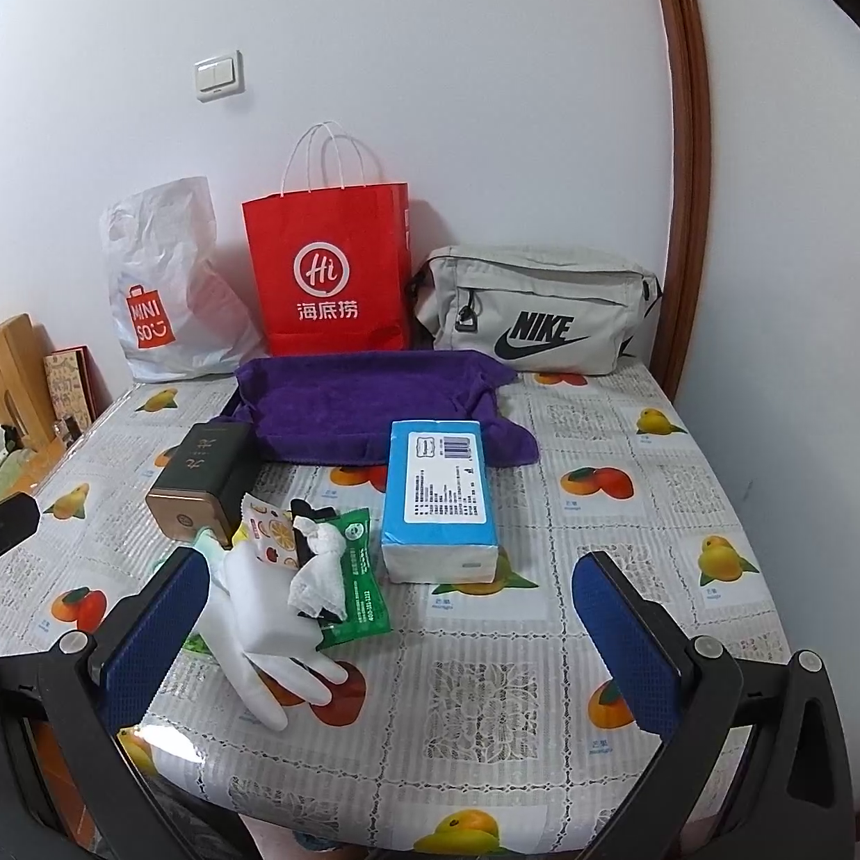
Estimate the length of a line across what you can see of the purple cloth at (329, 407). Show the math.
True size ≈ 33.2 cm
Edges: (235, 407), (497, 408)
Size in pixels = √((497 − 235)² + (408 − 407)²) = 262 px
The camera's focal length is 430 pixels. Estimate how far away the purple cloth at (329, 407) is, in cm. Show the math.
Depth = focal length × true size / size in pixels = 430 × 33.2 / 262 = 54.5 cm
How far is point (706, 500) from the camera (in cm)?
38.0
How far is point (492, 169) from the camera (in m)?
0.591
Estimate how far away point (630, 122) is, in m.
0.499
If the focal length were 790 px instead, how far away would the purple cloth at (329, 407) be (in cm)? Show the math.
Depth = focal length × true size / size in pixels = 790 × 33.2 / 262 = 100.1 cm
